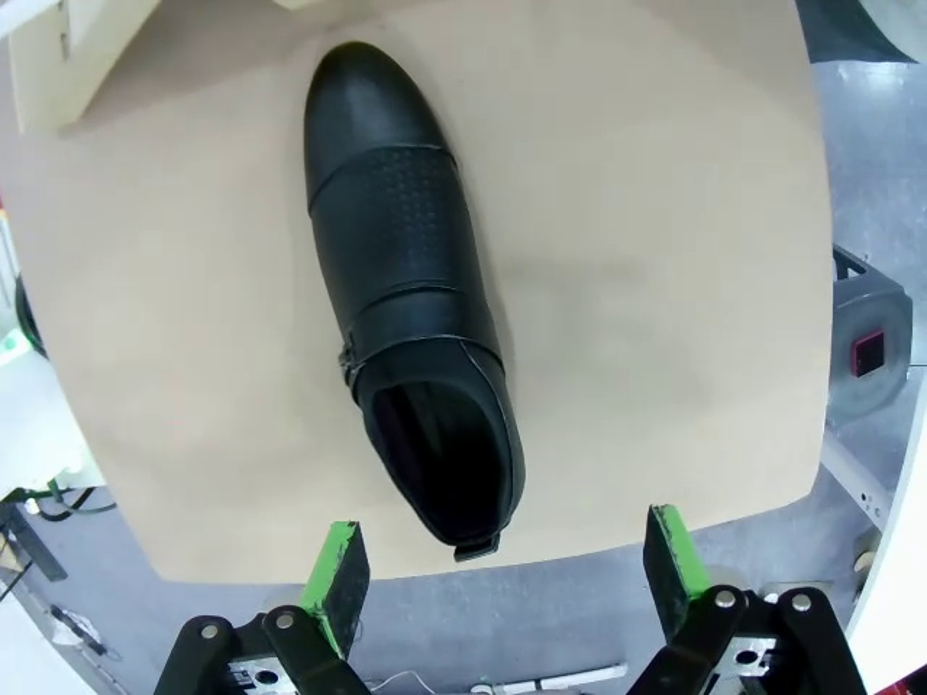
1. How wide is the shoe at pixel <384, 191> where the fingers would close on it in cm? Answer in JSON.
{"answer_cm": 7.4}
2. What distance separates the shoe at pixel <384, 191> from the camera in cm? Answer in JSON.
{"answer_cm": 23.6}
